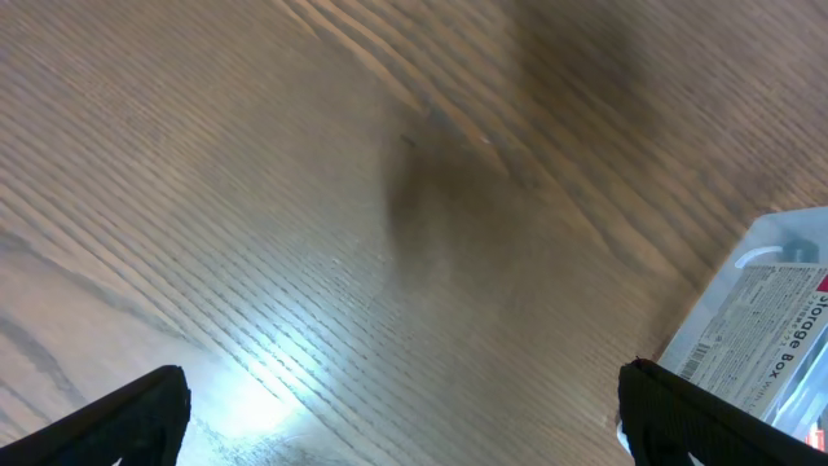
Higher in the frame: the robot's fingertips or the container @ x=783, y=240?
the container @ x=783, y=240
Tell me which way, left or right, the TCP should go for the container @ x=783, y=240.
right
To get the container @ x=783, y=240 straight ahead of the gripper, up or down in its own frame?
down
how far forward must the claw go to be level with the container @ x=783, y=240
126 millimeters
